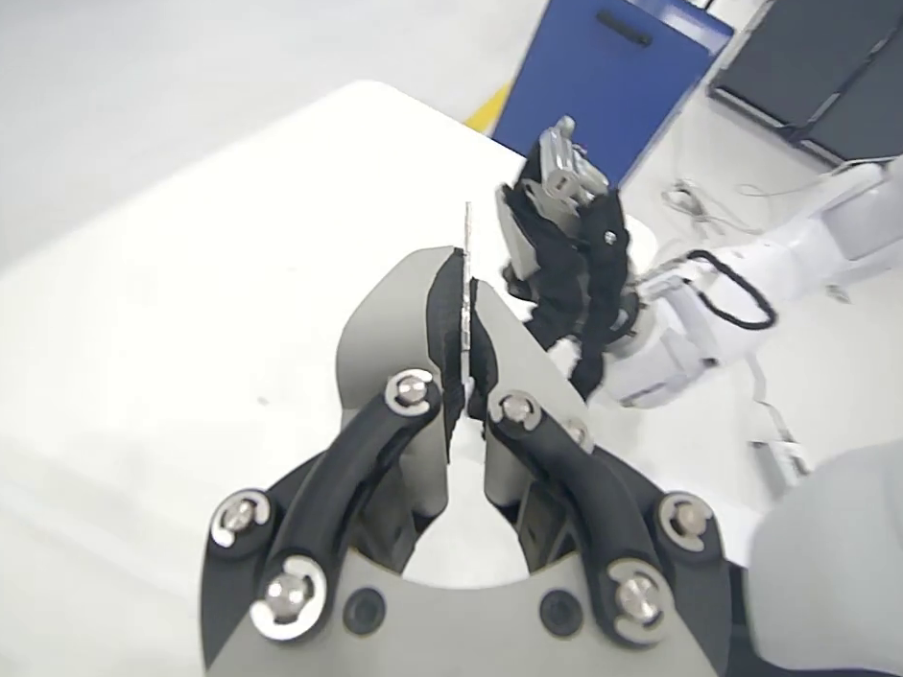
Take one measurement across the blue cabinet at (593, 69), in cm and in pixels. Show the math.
True size ≈ 41.3 cm
Edges: (531, 42), (680, 109)
Size in pixels = √((680 − 531)² + (109 − 42)²) = 163 px
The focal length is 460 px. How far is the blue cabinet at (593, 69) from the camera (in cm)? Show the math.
Depth = focal length × true size ÷ size in pixels = 460 × 41.3 ÷ 163 = 116.6 cm
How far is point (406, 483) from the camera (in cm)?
8.7
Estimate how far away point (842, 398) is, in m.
1.887
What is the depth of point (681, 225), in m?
2.258
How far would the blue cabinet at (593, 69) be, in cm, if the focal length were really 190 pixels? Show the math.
Depth = focal length × true size ÷ size in pixels = 190 × 41.3 ÷ 163 = 48.1 cm
